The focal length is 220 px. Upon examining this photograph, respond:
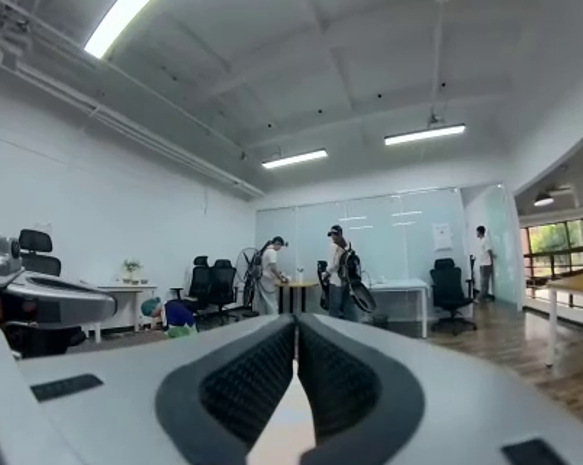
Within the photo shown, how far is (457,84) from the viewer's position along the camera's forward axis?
2471 mm

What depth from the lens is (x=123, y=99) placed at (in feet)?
8.343

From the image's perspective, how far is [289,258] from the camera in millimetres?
4619

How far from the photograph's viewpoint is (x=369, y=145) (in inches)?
162.80

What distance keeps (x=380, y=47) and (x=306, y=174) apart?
2957 mm

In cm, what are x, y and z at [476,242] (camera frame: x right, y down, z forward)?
(363.3, 28.7, 355.7)

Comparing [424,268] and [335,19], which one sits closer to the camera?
[335,19]

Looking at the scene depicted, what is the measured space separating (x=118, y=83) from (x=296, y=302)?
4.816 metres

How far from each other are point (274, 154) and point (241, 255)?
95.74 inches

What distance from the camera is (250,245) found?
5181 millimetres

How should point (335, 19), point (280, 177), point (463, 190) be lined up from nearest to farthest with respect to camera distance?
1. point (335, 19)
2. point (463, 190)
3. point (280, 177)

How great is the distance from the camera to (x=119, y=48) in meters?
1.874

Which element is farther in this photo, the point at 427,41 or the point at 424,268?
the point at 424,268

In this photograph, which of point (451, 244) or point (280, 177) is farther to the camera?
point (280, 177)

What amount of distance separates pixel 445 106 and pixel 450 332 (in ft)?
11.478

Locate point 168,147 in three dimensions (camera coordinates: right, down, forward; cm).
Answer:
(-179.8, -120.9, 279.8)

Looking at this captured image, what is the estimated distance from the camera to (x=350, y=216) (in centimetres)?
413.1

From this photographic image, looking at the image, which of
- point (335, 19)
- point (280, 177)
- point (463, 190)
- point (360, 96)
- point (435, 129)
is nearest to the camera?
point (335, 19)

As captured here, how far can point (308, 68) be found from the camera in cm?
260.6

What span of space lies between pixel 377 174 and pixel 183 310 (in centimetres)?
391.6

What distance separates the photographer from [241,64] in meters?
2.510

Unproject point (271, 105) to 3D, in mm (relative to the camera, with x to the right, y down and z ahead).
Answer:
(-350, -2197, 3390)

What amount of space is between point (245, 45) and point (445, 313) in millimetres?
4881
